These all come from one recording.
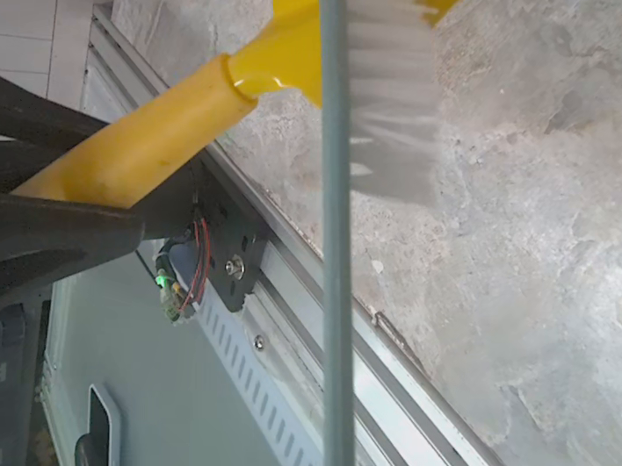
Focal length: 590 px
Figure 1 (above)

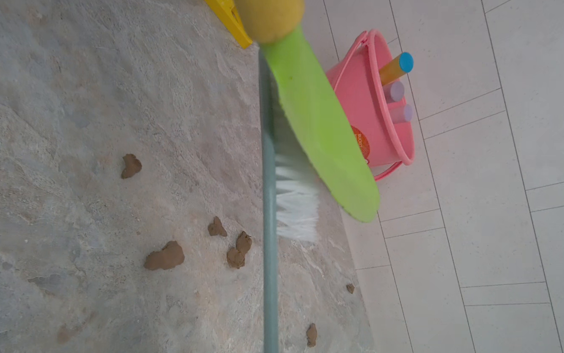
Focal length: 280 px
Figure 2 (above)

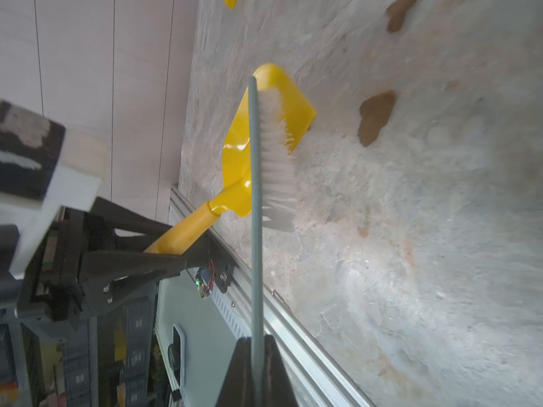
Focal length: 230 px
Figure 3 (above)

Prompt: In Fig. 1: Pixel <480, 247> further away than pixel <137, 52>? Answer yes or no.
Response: no

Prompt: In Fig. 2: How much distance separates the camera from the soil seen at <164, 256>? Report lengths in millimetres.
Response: 265

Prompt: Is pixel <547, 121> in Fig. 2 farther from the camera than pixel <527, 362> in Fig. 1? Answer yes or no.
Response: yes

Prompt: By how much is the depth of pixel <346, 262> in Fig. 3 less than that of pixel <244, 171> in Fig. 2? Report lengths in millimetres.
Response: 173

